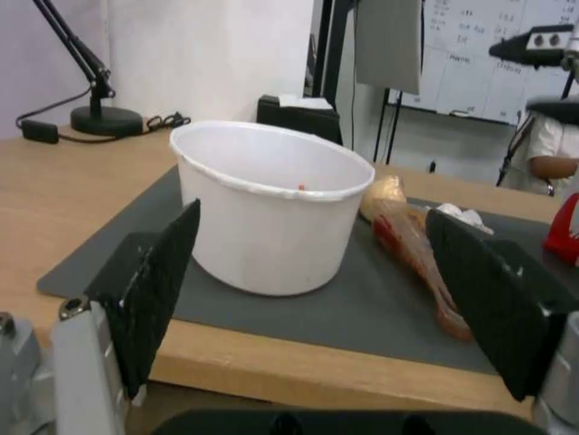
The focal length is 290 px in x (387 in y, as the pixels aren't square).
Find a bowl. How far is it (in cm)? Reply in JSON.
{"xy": [271, 205], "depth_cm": 23.8}
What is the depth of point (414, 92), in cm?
173.2
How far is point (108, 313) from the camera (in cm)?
7.5
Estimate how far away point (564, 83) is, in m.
2.643
